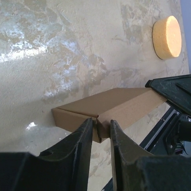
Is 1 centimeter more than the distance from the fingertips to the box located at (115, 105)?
no

